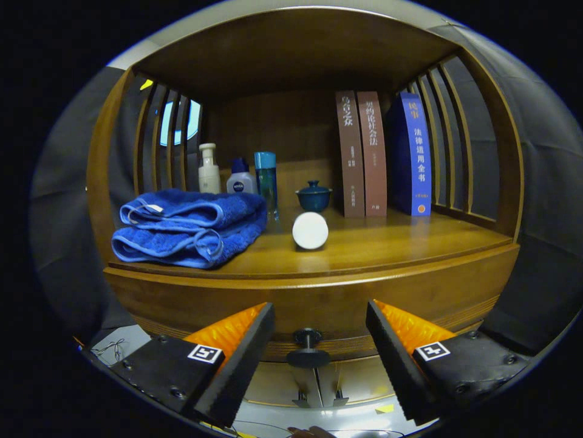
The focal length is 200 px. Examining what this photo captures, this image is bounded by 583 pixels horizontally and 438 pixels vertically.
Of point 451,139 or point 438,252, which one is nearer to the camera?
point 438,252

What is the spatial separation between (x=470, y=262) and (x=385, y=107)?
49.6cm

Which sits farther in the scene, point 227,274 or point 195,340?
point 227,274

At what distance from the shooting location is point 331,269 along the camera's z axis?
153mm

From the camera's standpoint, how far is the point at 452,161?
0.249 meters

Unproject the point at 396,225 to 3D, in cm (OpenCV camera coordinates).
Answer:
(14.8, 0.9, 25.3)

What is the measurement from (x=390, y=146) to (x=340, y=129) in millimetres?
144

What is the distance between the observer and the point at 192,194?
0.285 meters

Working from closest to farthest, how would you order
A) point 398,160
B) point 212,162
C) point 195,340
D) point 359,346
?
point 195,340, point 359,346, point 398,160, point 212,162

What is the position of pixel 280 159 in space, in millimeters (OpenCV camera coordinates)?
(-29, -165, 466)

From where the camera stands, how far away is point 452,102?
0.631 ft

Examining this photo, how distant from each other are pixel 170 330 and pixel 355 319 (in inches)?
7.89

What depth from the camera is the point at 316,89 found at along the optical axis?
41.7 centimetres

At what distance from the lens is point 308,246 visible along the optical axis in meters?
0.191

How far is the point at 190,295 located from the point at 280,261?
0.093 metres

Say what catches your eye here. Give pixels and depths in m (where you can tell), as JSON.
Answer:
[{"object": "tall clear blue bottle", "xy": [266, 179]}, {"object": "small dark teal lidded cup", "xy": [314, 196], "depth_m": 0.359}, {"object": "white cylinder", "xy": [310, 230], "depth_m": 0.194}, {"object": "countertop", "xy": [387, 243], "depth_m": 0.194}, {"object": "white pump bottle", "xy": [209, 170], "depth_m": 0.357}, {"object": "folded blue towel", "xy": [190, 228], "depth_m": 0.179}]

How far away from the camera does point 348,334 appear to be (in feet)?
0.458

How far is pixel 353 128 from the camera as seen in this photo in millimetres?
290
